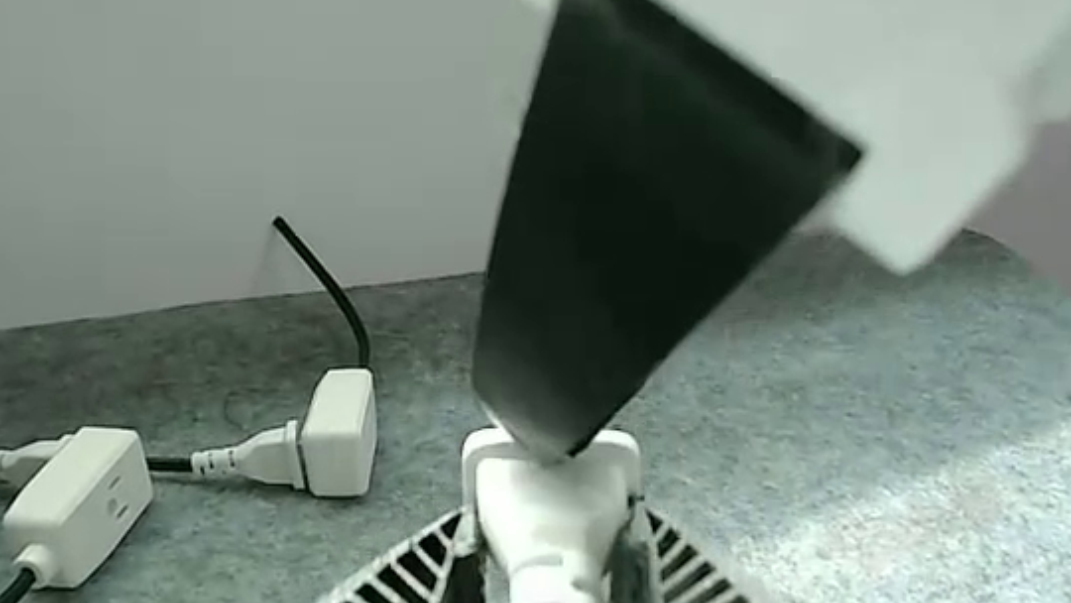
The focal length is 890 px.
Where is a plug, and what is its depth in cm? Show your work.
Position in the image: (88, 494)
Edges: (25, 564), (139, 443)
Apparent size = sqrt((139 - 25)^2 + (564 - 443)^2) = 166 px
Physical size: about 5.4 cm
Distance from the camera = focal length * physical size / apparent size = 890 * 5.4 / 166 = 29.0 cm
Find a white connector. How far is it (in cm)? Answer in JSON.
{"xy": [552, 518], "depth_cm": 12.4}
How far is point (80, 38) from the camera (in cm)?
36.1
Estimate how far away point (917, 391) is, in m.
0.465
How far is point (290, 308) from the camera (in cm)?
45.2
